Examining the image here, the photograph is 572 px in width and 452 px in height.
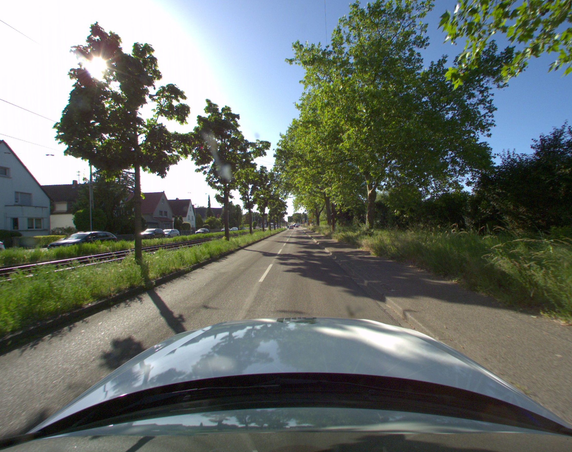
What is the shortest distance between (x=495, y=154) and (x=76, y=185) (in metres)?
53.9

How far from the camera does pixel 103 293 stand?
5256 millimetres

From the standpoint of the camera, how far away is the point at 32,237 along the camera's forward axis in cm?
2364

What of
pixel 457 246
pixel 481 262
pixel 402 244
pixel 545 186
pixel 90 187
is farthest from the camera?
pixel 90 187

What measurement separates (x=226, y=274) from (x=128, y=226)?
111ft

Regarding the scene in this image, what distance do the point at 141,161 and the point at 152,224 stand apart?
4980 cm

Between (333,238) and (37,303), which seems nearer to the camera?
(37,303)

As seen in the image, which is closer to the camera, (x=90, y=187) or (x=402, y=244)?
(x=402, y=244)

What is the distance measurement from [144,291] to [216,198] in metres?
12.7

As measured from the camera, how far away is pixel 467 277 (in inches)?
196

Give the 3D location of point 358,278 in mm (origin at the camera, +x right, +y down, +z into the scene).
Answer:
(2091, 1481, 6982)

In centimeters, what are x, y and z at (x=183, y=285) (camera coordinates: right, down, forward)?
(-271, 155, 656)

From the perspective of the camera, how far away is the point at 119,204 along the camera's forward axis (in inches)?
1378

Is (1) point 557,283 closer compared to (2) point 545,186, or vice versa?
(1) point 557,283

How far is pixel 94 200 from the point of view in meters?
33.5

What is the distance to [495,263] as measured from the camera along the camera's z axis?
4.27 metres

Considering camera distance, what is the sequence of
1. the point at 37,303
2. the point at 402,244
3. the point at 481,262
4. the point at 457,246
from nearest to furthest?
1. the point at 37,303
2. the point at 481,262
3. the point at 457,246
4. the point at 402,244

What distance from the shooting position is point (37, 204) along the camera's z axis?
2970 cm

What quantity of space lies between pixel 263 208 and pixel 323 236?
1274 centimetres

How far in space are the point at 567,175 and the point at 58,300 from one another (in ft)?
54.9

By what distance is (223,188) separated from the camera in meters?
17.8

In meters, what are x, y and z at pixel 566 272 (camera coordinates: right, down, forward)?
(4.23, 0.70, 3.56)

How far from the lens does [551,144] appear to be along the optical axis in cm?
936
